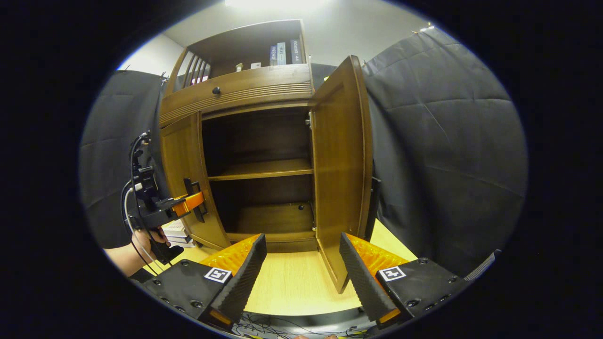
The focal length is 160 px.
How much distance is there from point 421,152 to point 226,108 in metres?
0.735

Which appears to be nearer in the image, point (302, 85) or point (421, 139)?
point (302, 85)

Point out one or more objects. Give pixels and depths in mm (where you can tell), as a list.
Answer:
- pale wooden floor (287, 287)
- inner shelf (261, 168)
- shoe cabinet (245, 93): 309 mm

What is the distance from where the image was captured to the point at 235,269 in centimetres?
7.2

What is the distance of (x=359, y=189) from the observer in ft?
0.438

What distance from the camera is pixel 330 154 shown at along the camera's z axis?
0.714 ft

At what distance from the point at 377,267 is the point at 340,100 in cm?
17.8

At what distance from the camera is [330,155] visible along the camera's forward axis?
22.1cm

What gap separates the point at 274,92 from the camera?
1.029 ft

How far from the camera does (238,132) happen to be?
0.573 metres

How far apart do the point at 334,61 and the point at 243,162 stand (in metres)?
1.061

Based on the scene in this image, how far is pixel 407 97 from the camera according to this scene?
48.4 centimetres

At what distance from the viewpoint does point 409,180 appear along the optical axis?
58.5 cm

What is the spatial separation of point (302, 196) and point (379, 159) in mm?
496

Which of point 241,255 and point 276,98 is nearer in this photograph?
point 241,255

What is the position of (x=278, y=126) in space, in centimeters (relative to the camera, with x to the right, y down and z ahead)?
(-9.9, -22.5, 59.9)

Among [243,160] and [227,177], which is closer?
[227,177]

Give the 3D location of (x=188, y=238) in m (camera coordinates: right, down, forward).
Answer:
(-0.398, 0.257, 0.368)
